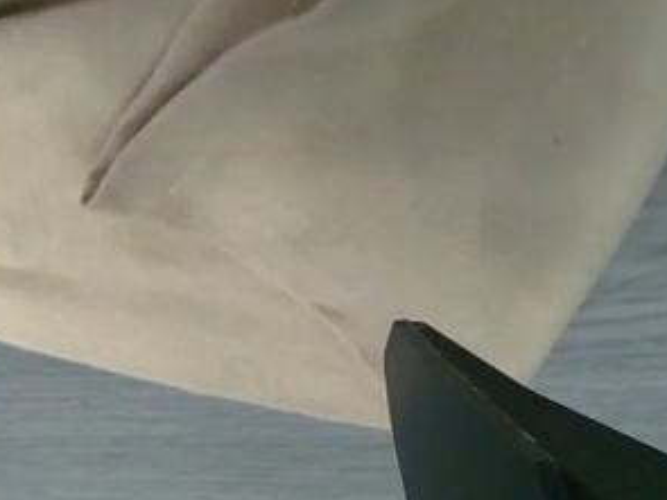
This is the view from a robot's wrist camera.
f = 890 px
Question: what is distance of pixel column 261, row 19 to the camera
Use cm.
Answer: 16.0 centimeters.

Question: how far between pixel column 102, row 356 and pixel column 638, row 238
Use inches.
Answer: 5.1 inches.

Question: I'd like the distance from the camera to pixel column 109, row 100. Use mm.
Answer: 185 millimeters.

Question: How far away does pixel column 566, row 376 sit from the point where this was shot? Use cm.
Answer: 19.8 centimeters.

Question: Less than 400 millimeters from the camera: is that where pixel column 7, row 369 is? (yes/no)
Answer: Yes.

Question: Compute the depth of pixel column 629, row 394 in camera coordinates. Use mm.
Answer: 197 millimeters.

